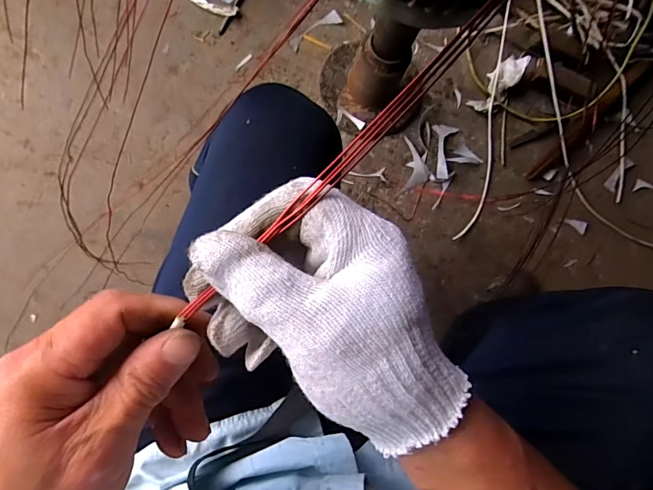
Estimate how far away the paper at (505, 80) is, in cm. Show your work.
Endpoints: (528, 55), (476, 111)
Actual size ≈ 16.2 cm
Apparent size = sqrt((528 - 476)^2 + (111 - 55)^2) = 76 px
Focal length ≈ 420 px
Distance = focal length * actual size / apparent size = 420 * 16.2 / 76 = 89.5 cm
